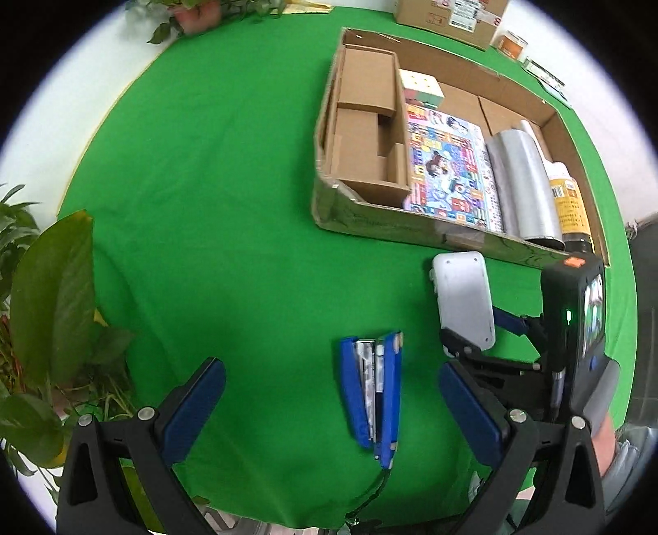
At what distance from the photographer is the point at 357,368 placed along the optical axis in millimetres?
229

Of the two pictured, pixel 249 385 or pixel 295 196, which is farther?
pixel 295 196

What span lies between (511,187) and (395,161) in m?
0.15

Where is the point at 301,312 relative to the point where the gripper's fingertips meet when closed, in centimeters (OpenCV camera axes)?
(-2.9, -0.5, 13.0)

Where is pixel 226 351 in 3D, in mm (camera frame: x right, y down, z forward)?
(-110, 73, 251)

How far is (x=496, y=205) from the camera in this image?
0.24 m

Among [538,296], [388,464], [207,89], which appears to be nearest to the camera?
[388,464]

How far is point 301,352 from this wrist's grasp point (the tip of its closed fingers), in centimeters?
13.0

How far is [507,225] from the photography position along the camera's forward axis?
23.1 centimetres

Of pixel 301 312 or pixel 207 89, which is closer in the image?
pixel 301 312

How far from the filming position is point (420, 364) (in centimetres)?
25.3

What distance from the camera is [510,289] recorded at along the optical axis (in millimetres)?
271

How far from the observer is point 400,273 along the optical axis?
0.887ft

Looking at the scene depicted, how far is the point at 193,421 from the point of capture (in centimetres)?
7.4

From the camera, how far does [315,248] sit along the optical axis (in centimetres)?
27.3

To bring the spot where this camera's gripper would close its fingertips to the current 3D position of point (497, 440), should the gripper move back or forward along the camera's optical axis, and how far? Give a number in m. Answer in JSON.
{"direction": "back", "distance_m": 0.076}

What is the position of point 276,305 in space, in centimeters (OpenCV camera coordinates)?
(-5.6, 2.3, 26.1)

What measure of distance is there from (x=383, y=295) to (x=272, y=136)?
0.26m

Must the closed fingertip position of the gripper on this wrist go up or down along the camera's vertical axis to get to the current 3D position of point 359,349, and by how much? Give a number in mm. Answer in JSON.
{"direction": "down", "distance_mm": 26}

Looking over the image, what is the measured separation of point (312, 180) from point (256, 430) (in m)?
0.30

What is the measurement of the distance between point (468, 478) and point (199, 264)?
17.37 inches

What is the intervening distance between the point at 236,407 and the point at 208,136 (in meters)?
0.37

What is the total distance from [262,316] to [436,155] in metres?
0.27

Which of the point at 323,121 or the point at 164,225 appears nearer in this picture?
the point at 323,121

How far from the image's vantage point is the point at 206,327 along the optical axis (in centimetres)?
25.4

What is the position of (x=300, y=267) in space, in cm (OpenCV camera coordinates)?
(-3.0, -1.7, 26.8)

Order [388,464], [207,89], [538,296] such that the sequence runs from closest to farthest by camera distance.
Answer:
[388,464] → [538,296] → [207,89]
